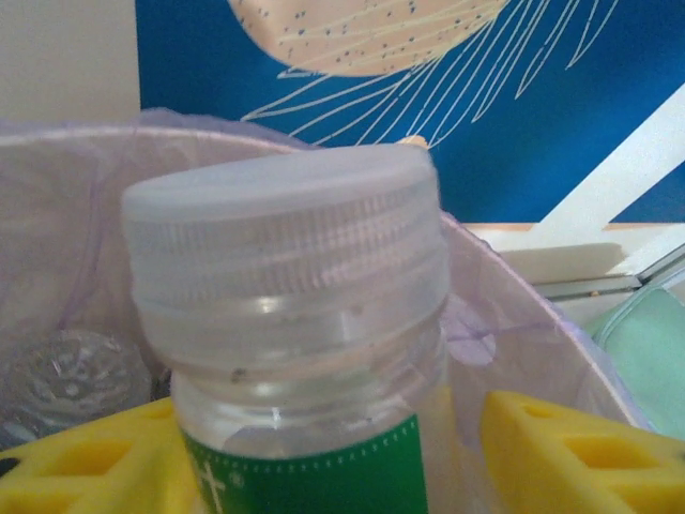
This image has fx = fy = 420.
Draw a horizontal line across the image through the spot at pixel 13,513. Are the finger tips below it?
no

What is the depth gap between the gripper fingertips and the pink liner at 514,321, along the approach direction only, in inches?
~2.5 inches

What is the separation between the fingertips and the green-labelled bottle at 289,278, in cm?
~4.5 centimetres

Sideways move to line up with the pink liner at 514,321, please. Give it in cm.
right: 6.3 centimetres

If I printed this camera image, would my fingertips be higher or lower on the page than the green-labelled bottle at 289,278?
lower

